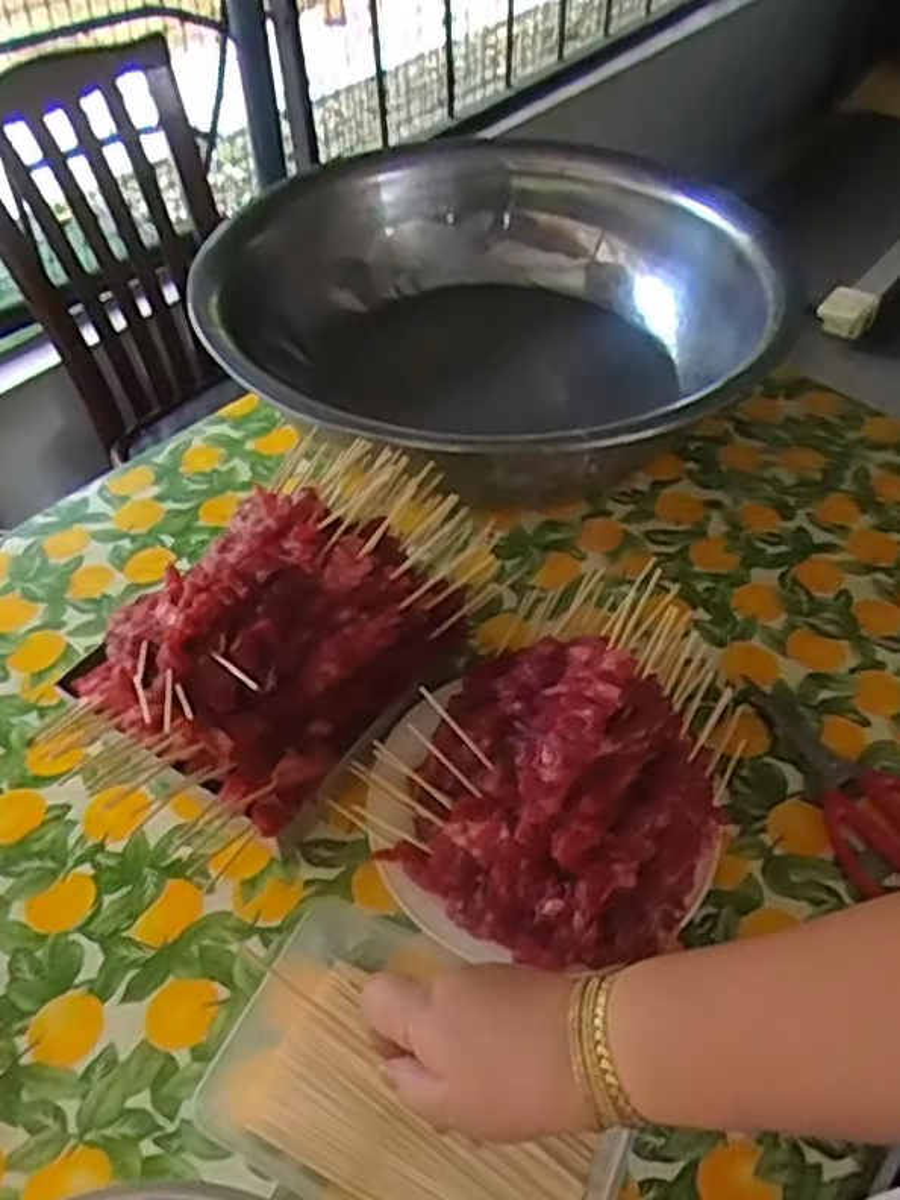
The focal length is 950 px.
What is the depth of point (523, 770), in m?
0.63
